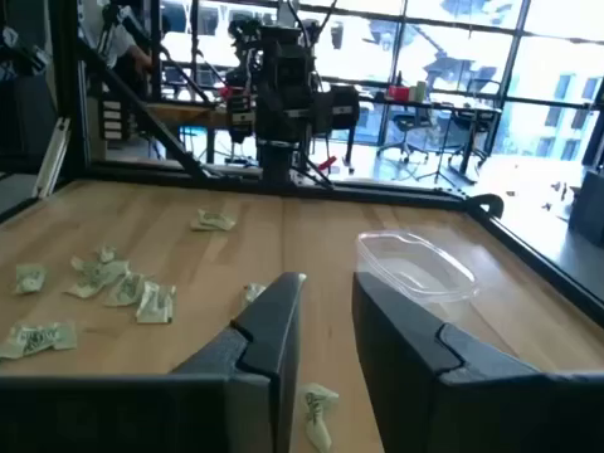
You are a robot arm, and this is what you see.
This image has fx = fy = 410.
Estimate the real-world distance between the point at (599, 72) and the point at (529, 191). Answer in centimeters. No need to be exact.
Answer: 155 centimeters.
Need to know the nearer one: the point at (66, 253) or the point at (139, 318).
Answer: The point at (139, 318).
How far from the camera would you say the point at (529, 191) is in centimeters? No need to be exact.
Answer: 397 centimeters.
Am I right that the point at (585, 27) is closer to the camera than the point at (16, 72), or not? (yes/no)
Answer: No.
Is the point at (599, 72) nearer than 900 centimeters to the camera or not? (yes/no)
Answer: Yes.
